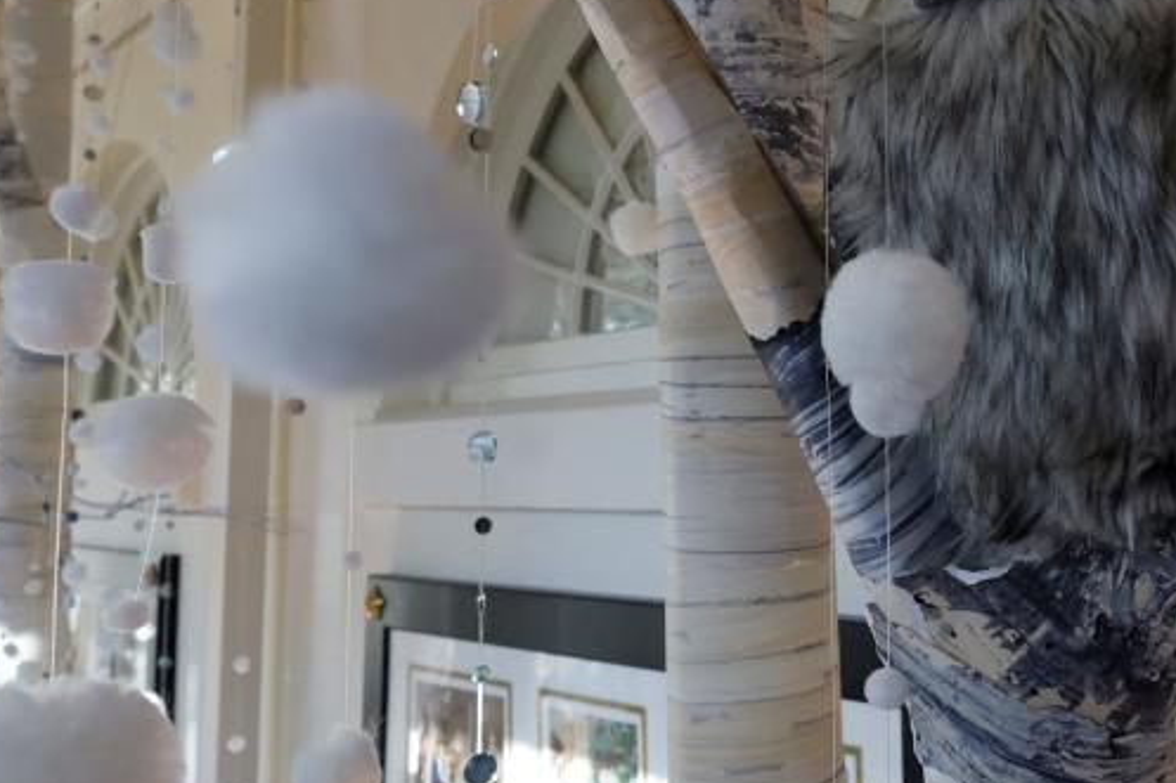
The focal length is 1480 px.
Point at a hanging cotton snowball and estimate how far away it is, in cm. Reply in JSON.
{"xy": [339, 251], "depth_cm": 37.1}
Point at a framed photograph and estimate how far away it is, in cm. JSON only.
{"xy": [140, 661], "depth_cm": 373.5}
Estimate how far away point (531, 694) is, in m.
2.557
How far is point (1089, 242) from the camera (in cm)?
60.1
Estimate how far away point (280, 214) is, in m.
0.374
